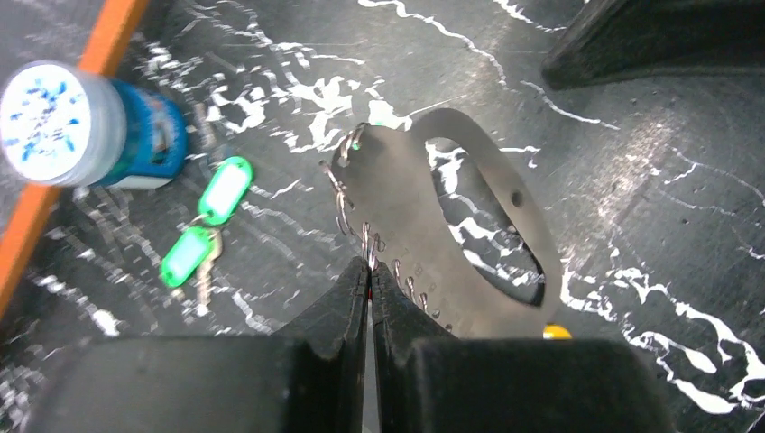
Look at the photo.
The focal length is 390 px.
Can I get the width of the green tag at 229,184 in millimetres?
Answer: About 23 mm
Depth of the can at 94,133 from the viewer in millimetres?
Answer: About 195 mm
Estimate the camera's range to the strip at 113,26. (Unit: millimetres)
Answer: About 239 mm
